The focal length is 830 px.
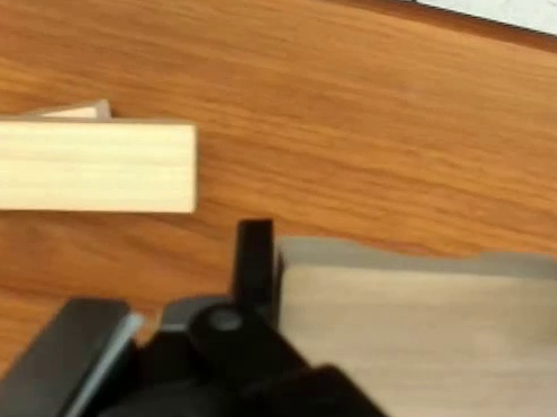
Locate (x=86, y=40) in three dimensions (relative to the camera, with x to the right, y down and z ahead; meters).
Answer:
(-0.073, -0.065, 0.317)

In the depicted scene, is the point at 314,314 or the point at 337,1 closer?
the point at 314,314

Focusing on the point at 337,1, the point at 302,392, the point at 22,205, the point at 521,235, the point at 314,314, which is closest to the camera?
the point at 302,392

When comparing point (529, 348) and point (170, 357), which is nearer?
point (170, 357)

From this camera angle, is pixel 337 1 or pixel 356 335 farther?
pixel 337 1

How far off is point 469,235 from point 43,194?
16.9 cm

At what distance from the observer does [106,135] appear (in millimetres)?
267

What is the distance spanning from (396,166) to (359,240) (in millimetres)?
34

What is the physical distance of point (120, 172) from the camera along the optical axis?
27.0 centimetres

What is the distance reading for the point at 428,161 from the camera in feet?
1.088

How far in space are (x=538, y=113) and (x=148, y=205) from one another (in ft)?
0.526

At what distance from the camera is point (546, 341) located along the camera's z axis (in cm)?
15.3

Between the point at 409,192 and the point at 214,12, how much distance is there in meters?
0.105

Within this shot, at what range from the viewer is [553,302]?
15.2 cm

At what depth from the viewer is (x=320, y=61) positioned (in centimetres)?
32.1

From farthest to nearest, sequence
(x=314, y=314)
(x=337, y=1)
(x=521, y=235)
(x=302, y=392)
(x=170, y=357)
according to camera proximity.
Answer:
1. (x=521, y=235)
2. (x=337, y=1)
3. (x=314, y=314)
4. (x=170, y=357)
5. (x=302, y=392)

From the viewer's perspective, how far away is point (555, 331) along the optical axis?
0.502ft

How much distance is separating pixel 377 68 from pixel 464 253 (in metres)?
0.085

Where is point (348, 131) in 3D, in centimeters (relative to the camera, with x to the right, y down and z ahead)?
(2.8, -3.1, 32.8)

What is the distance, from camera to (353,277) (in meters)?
0.148

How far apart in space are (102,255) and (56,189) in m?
0.072

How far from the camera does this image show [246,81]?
323 millimetres

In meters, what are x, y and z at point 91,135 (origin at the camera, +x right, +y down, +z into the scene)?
(-0.060, -0.024, 0.267)
